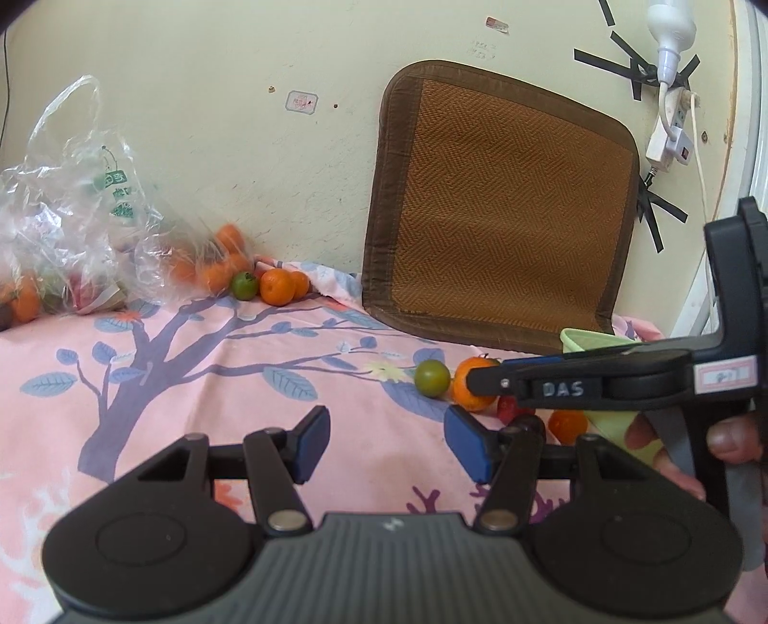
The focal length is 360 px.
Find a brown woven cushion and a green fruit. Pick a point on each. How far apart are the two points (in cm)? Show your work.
Brown woven cushion: at (503, 206), depth ≈ 41.2 cm
Green fruit: at (244, 284), depth ≈ 33.5 cm
Offset in the image plane ≈ 30.6 cm
Depth offset = 41.2 - 33.5 = 7.7 cm
Straight-line distance = √(offset in the image plane² + depth offset²) = √(30.6² + 7.7²) = 31.6 cm
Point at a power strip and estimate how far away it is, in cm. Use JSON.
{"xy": [668, 143], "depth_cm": 34.7}
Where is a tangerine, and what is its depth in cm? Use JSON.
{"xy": [463, 393], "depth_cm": 23.5}
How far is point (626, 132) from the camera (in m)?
0.378
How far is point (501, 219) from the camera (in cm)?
41.8
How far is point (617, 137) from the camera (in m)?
0.378
